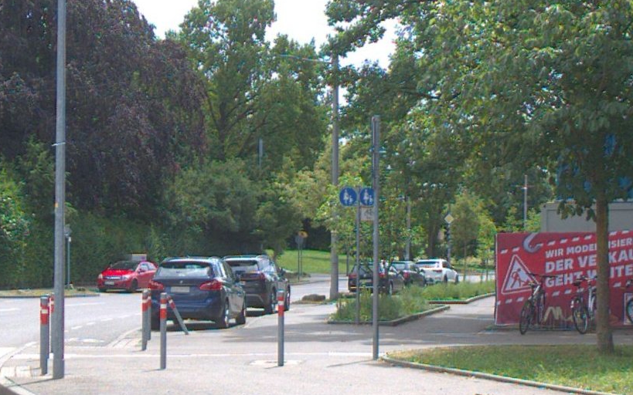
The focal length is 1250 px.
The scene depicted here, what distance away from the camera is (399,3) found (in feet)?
99.8

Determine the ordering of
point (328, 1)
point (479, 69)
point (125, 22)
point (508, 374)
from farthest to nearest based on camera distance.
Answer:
point (125, 22) → point (328, 1) → point (479, 69) → point (508, 374)

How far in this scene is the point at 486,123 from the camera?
18656 millimetres

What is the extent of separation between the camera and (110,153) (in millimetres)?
61019

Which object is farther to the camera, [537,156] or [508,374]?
[537,156]

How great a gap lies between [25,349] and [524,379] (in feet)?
33.4

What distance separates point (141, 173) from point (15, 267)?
41.8ft

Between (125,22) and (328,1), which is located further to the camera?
(125,22)

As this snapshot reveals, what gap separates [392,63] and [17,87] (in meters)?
31.1

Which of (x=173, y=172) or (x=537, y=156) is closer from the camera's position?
(x=537, y=156)

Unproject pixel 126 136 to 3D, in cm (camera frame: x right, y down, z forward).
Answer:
(-918, -281, 5989)

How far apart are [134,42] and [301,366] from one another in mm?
49208

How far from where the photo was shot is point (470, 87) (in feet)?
58.1

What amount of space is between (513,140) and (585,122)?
75.5 inches

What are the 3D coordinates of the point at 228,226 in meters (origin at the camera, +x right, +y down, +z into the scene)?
(-5.40, 1.69, 75.98)

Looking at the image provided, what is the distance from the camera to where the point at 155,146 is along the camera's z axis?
67566mm

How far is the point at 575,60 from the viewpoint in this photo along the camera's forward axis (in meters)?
16.3

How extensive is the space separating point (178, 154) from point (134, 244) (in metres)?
11.5

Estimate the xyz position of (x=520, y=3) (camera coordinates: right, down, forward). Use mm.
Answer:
(2691, -2457, 16997)

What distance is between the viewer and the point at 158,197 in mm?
71119

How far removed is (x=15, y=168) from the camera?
65.2 m

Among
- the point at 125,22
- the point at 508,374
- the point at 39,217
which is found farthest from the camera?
the point at 125,22

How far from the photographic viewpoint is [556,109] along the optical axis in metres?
19.0
